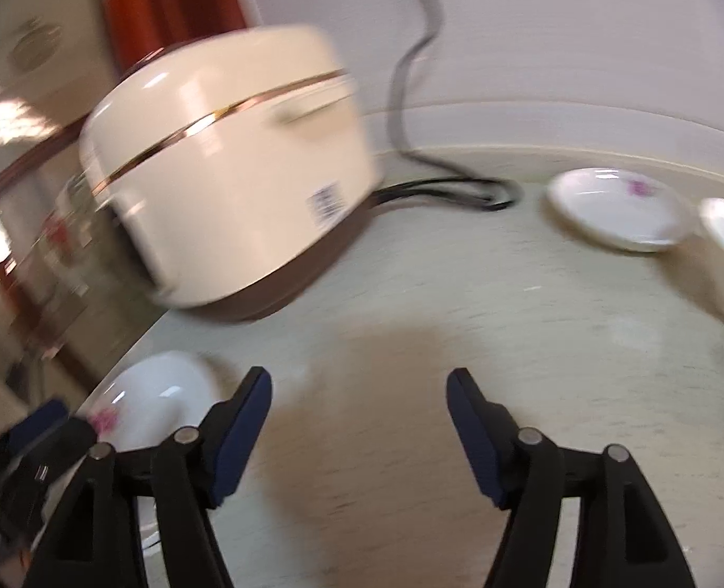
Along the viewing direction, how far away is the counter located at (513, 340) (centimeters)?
About 18.0 centimetres
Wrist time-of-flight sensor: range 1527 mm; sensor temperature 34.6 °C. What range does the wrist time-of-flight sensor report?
The wrist time-of-flight sensor reports a range of 1527 mm.
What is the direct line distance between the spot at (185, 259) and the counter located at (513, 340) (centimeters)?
About 22.1 centimetres
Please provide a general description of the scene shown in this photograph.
A cream-coloured appliance with a brown base, resembling a rice cooker, stands on a pale, streaked surface with a dark cable behind it. White dishes, some with pink decoration, rest on the same surface. The two dark jaws of a gripper extend into the view from the bottom edge.
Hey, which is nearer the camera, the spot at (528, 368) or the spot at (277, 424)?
The spot at (528, 368)
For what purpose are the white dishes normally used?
Holding or serving food.
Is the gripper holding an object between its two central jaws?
No, the space is empty.
